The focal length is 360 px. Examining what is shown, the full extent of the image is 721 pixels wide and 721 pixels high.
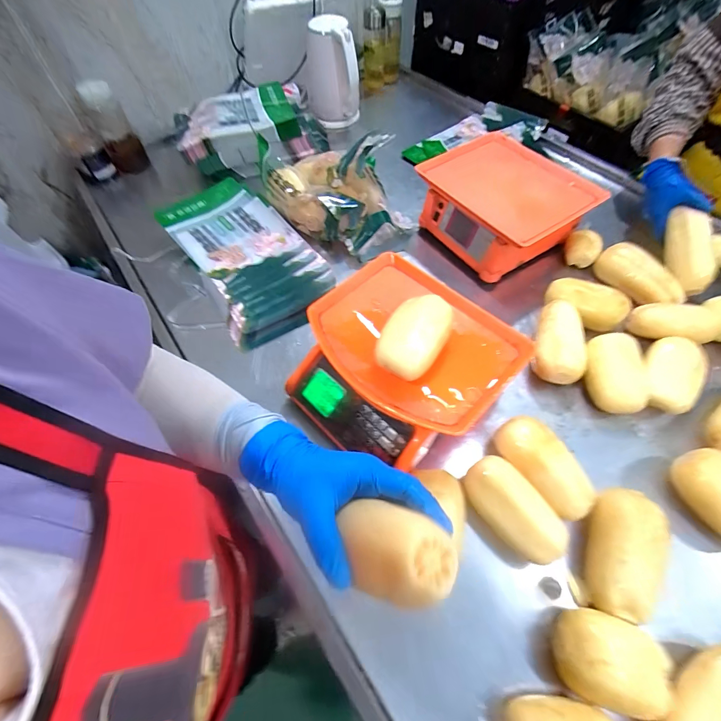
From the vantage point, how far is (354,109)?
41.64 inches

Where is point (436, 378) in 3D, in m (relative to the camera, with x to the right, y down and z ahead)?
(0.104, 0.025, 0.496)

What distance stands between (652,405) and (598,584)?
30.1 centimetres

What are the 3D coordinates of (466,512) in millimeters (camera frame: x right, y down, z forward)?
(144, 207, 492)

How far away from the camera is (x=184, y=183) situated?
1.078 metres

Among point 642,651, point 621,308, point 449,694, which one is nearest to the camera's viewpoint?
point 642,651

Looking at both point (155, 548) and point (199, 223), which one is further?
point (199, 223)

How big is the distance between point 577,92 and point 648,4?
0.817 meters

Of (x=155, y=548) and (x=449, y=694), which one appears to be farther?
(x=449, y=694)

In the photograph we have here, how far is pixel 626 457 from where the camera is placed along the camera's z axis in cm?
55.8

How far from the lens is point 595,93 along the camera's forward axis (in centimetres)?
108.4

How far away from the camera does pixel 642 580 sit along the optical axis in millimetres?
418

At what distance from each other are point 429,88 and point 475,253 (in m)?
0.796

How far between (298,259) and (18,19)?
0.814m

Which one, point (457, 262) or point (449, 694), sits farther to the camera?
point (457, 262)

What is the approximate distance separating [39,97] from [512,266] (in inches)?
46.35

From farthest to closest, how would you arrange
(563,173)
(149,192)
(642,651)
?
(149,192) → (563,173) → (642,651)

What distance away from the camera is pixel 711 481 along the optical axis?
0.484 metres

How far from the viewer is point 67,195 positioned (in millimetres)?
1005

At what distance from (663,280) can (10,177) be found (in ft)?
5.016

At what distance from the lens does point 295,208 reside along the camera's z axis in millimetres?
785

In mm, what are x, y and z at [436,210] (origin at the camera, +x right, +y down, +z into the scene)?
(162, -319, 772)

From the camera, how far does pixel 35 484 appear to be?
0.171 metres
